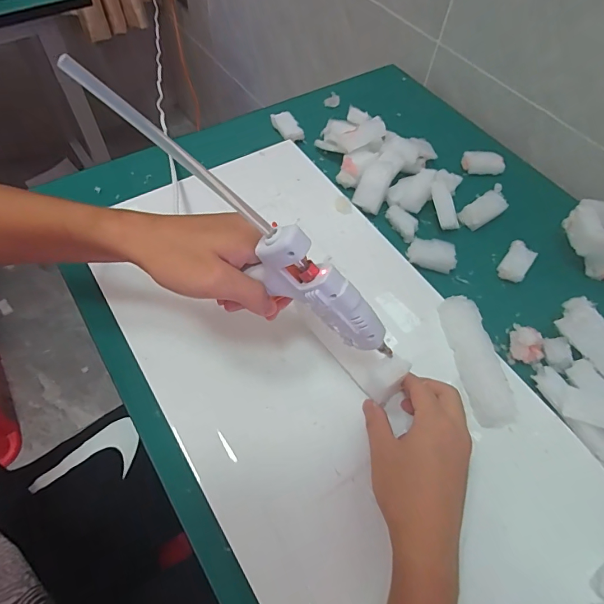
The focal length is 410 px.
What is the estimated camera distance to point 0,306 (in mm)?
1230

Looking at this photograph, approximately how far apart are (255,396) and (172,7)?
150.2 cm

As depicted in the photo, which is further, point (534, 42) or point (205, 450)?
point (534, 42)

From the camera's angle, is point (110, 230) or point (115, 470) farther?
point (115, 470)

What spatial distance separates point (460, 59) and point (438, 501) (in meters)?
0.648

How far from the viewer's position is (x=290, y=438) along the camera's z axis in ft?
1.176

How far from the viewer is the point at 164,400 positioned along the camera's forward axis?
0.372m

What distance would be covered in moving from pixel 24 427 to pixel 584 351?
1240 mm

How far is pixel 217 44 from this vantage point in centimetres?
135.0

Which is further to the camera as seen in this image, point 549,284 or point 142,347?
point 549,284

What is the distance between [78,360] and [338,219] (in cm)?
100.9

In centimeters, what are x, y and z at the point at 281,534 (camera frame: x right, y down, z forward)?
(-1.6, 18.3, 32.3)

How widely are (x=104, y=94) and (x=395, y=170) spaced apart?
36.5 cm

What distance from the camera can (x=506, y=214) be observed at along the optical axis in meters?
0.521

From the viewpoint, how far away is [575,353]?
0.396 metres

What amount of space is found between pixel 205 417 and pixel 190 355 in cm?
6.3

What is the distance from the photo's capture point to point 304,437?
14.10 inches

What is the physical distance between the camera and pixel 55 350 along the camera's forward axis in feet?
3.911

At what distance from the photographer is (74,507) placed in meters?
0.438

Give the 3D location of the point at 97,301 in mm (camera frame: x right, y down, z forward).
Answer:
(-207, -1, 417)

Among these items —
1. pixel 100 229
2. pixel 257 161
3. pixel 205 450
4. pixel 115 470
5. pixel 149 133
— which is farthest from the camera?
pixel 257 161

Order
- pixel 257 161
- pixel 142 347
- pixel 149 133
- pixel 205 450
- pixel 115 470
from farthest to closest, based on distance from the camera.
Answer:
pixel 257 161
pixel 115 470
pixel 142 347
pixel 205 450
pixel 149 133

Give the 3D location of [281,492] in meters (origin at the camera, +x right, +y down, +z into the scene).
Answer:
(-0.017, 0.156, 0.338)
